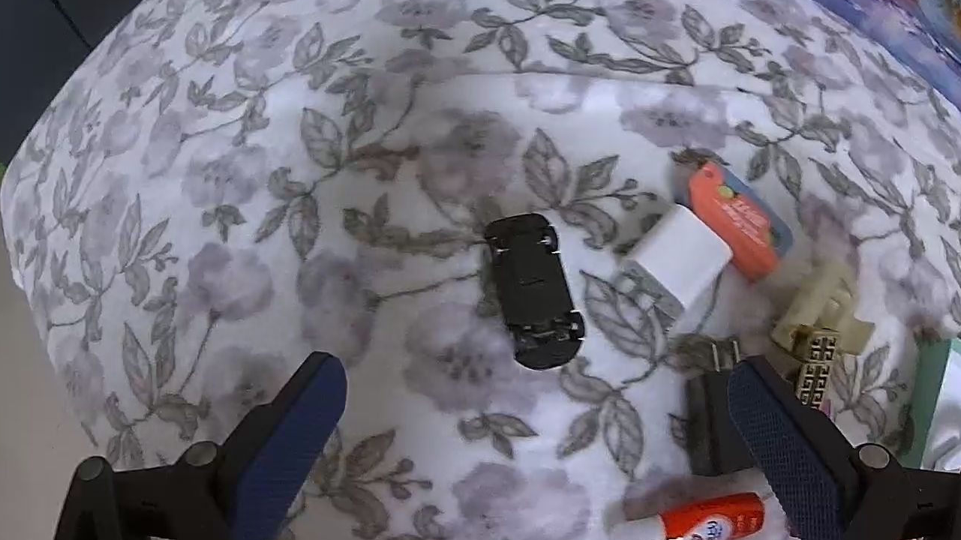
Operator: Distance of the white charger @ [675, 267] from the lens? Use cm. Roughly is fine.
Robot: I'd say 22 centimetres.
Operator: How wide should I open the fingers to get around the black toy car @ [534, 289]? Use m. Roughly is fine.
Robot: It's about 0.03 metres across.
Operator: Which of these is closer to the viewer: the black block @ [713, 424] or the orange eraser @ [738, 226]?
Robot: The black block, I think.
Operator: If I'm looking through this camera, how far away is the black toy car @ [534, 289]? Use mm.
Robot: I'd estimate 213 millimetres.
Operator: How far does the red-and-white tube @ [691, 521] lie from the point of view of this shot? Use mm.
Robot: Depth: 170 millimetres.
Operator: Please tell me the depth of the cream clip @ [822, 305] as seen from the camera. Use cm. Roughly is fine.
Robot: I'd estimate 21 centimetres.
